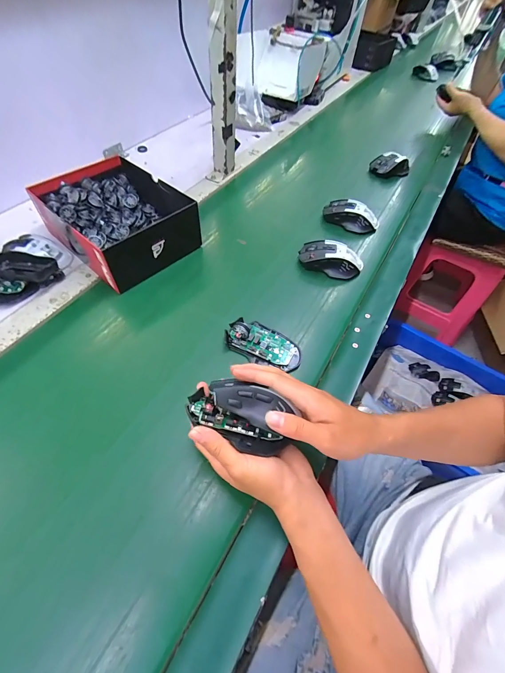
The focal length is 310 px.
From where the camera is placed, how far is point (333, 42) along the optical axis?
37.04 inches

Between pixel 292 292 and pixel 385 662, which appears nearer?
pixel 385 662

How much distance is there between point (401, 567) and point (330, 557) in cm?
12.2

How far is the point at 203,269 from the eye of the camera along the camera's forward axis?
0.598 m

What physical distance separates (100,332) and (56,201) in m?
0.272

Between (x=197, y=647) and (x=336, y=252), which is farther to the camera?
(x=336, y=252)

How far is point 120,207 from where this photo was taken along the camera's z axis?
62.1 cm

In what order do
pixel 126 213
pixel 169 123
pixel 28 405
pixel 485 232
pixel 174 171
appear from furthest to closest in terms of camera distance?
pixel 485 232 → pixel 169 123 → pixel 174 171 → pixel 126 213 → pixel 28 405

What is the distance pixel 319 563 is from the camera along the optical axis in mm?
294

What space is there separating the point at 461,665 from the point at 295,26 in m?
1.491

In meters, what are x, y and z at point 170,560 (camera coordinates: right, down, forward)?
(-0.086, 0.234, 0.329)

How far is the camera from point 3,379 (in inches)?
16.44

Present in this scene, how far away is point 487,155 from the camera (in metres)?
0.939

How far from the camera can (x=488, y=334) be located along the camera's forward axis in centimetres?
121.5

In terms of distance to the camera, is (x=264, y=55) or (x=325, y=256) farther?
(x=264, y=55)

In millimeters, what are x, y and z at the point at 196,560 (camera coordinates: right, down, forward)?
(-59, 237, 332)

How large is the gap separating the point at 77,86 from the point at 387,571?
115.9cm

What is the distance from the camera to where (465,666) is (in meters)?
0.233

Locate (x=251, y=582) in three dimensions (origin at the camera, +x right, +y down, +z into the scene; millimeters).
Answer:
(-1, 248, 317)

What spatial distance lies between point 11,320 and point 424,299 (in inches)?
70.72

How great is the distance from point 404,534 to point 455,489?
8.8 centimetres

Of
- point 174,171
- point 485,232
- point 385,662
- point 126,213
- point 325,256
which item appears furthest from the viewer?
point 485,232

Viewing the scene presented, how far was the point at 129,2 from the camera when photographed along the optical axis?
26.77 inches
